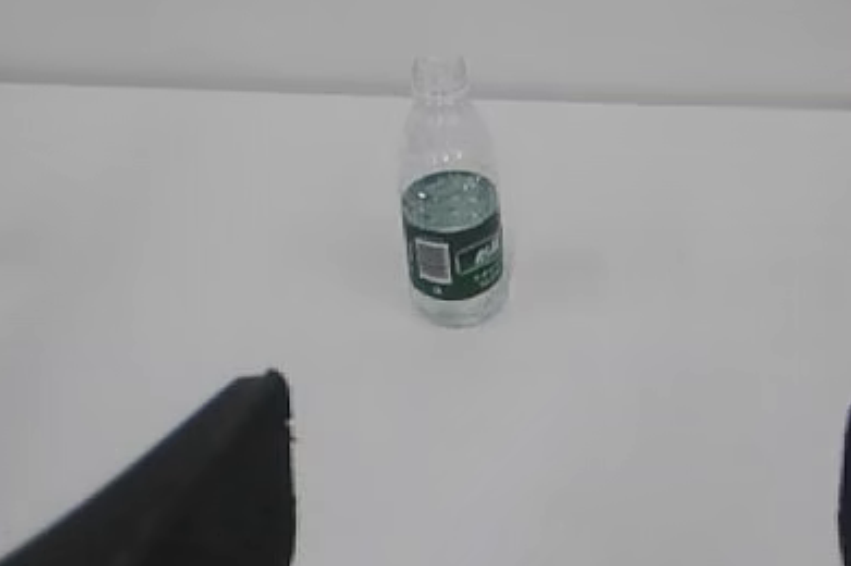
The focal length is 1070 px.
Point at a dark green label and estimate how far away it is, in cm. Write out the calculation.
Position in the image: (453, 266)
Endpoints: (408, 259), (502, 254)
Size in pixels = √((502 - 408)² + (259 - 254)²) = 94 px
Real size ≈ 5.6 cm
Depth = focal length · real size / size in pixels = 1070 · 5.6 / 94 = 63.7 cm
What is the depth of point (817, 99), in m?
0.874
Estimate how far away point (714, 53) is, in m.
0.859
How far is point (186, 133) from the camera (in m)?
0.833
